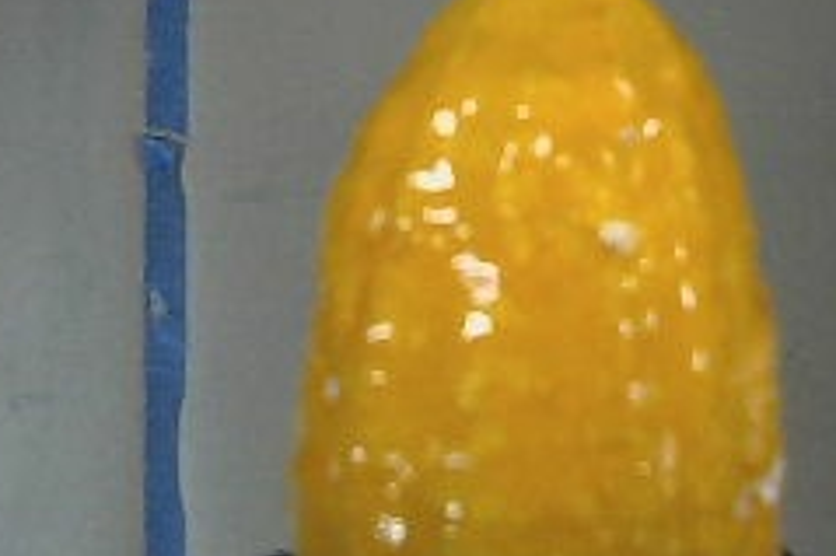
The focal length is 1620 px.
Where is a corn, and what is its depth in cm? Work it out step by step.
Pixel: (540, 456)
Edge pixels: (302, 416), (778, 416)
Span in the image = 778 - 302 = 476 px
Physical span ≈ 3.9 cm
Depth = focal length * physical span / span in the image = 1620 * 3.9 / 476 = 13.3 cm
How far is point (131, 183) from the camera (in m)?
0.383
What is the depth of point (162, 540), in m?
0.390
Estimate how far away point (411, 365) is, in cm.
12.6
